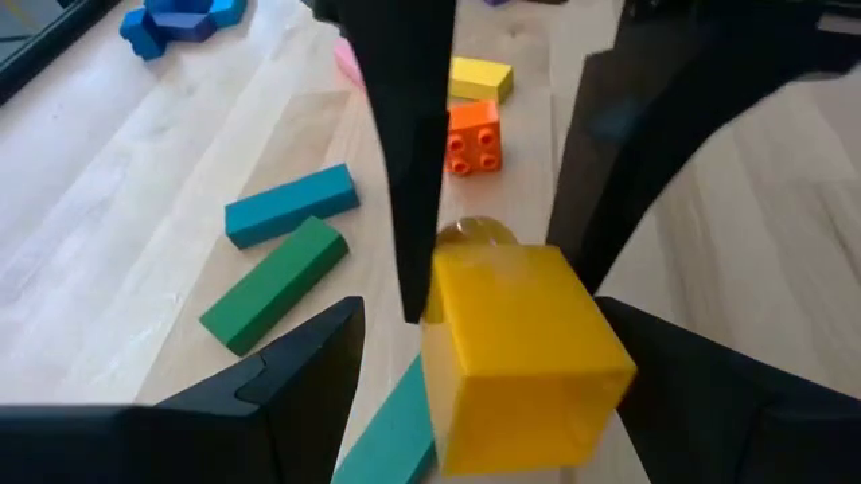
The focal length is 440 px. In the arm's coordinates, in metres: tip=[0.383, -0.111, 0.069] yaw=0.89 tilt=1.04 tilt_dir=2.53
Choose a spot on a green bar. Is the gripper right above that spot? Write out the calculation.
Green bar: pixel (276, 281)
Spot straight below the gripper: (474, 322)
Offset right in the picture ≈ -0.094 m
Offset up in the picture ≈ 0.064 m
Picture right, in the arm's axes = (cos(yaw), sin(yaw)) = (cos(0.89), sin(0.89)) = (0.629, 0.777)
Picture up, in the arm's axes = (-sin(yaw), cos(yaw)) = (-0.777, 0.629)
Move = offset right × picture right + offset up × picture up = -0.094 × (0.629, 0.777) + 0.064 × (-0.777, 0.629) = (-0.109, -0.033) m
Target = tip + move = (0.383, -0.111) + (-0.109, -0.033) = (0.274, -0.144) m
Length of the move = √((-0.109)² + (-0.033)²) = 0.114 m
Lined up (within 0.02 m)? 0.114 ≥ 0.02, so no
